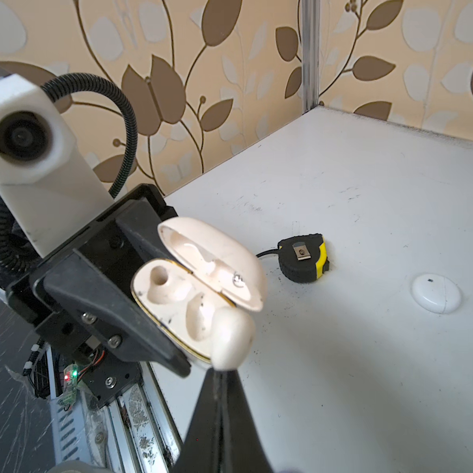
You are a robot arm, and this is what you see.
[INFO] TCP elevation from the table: 24.4 centimeters
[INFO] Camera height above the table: 34.3 centimeters
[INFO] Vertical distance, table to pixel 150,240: 25.5 centimeters
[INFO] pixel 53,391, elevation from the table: 0.0 centimeters
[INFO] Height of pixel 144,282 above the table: 25.9 centimeters
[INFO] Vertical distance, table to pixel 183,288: 25.6 centimeters
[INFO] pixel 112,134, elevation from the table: 14.6 centimeters
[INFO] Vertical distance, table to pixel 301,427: 0.0 centimeters
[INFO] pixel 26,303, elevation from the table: 24.3 centimeters
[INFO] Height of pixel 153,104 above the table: 16.5 centimeters
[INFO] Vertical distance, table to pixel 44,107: 32.0 centimeters
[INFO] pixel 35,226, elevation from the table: 27.1 centimeters
